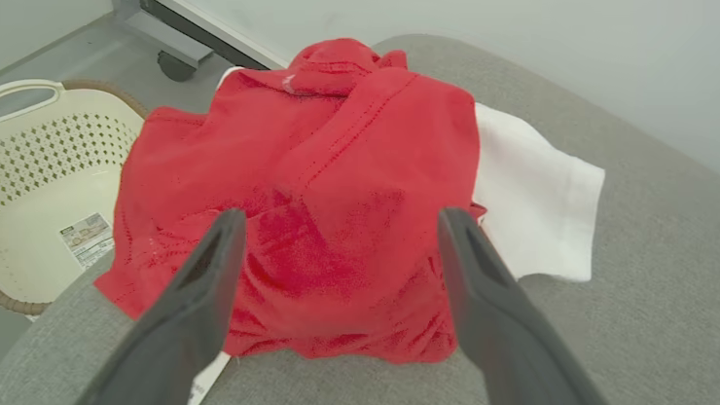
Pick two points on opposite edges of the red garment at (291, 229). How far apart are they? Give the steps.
True size ~ 16.3 cm
Opposite edges: (267, 351), (331, 40)
Size in pixels = sqrt((331 - 267)**2 + (351 - 40)**2) = 318 px
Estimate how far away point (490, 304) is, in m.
0.079
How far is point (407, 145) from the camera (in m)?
0.202
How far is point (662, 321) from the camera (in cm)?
27.4
